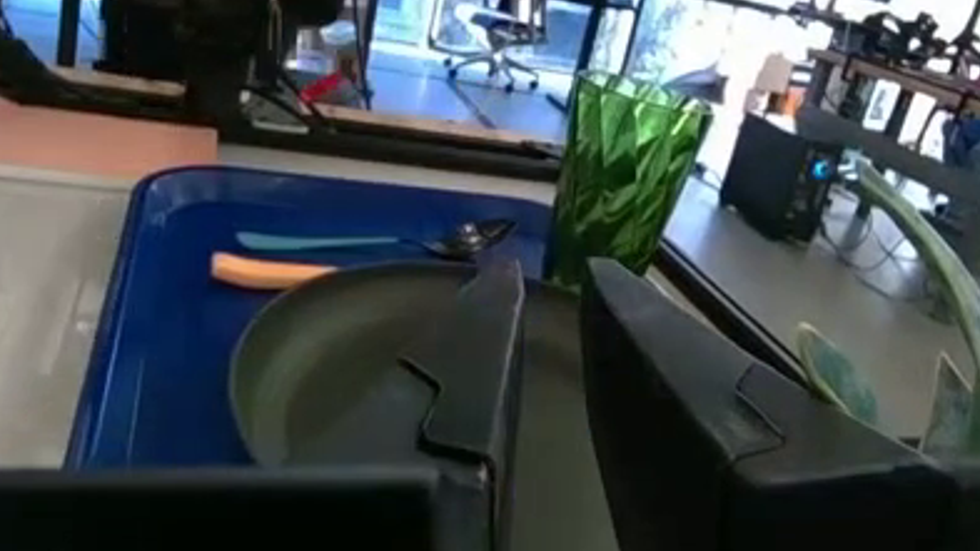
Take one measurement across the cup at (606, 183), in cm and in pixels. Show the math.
Physical span ≈ 7.8 cm
Edges: (558, 175), (679, 195)
Span in pixels = √((679 - 558)² + (195 - 175)²) = 123 px
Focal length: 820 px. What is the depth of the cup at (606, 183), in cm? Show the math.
Depth = focal length · physical span / span in pixels = 820 · 7.8 / 123 = 52.0 cm
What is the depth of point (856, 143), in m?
3.841
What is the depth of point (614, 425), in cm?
8.8
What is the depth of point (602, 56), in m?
5.020
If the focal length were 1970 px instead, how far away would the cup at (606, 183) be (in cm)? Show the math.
Depth = focal length · physical span / span in pixels = 1970 · 7.8 / 123 = 124.9 cm
